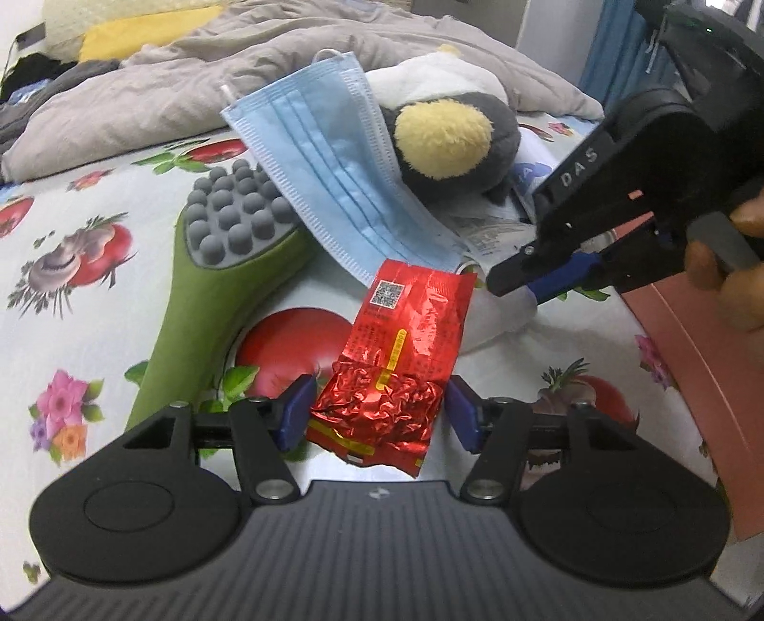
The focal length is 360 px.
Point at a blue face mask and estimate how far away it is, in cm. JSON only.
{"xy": [314, 128], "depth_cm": 20.1}
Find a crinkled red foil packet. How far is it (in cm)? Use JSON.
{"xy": [375, 412], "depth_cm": 13.7}
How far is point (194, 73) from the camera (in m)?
0.377
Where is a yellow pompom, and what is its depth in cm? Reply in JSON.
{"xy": [444, 136], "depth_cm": 18.5}
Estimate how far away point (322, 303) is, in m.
0.207
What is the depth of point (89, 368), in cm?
15.0
